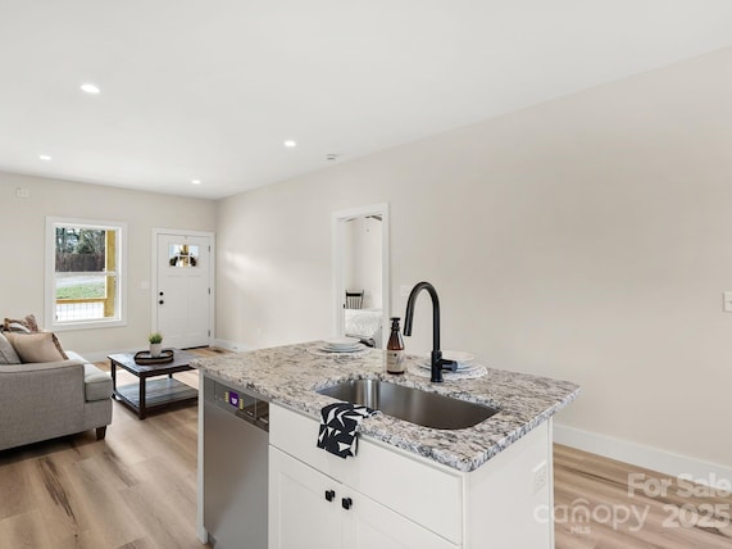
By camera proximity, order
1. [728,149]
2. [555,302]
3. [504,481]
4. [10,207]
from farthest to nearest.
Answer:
[10,207], [555,302], [728,149], [504,481]

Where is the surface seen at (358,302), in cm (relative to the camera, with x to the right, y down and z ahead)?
(-14, 47, 681)

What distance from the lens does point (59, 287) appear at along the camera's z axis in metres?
5.53

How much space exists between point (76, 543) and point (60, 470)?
0.94m

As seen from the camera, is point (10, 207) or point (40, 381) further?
point (10, 207)

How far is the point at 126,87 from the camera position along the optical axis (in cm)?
280

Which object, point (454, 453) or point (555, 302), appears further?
point (555, 302)

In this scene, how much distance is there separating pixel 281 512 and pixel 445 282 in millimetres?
2699

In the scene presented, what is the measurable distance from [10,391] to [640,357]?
4288 millimetres

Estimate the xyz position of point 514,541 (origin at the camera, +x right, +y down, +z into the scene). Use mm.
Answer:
(425, 767, 1175)

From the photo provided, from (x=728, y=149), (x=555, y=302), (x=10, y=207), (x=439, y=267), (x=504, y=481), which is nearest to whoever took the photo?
(x=504, y=481)

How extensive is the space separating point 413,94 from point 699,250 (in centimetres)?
213

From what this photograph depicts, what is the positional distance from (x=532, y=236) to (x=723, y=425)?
1.64 metres

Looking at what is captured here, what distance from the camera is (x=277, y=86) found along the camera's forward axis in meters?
2.86

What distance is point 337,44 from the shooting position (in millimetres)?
2360

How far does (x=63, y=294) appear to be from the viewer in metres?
5.57

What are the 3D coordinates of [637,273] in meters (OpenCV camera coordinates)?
(1.82, 0.00, 2.79)

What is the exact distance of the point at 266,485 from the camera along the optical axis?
1.51 metres

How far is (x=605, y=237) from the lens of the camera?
2.91 metres

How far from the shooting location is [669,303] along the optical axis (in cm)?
268

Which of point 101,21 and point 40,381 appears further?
point 40,381

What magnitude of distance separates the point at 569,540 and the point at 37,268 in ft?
21.2

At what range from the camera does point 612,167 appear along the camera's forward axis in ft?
9.44
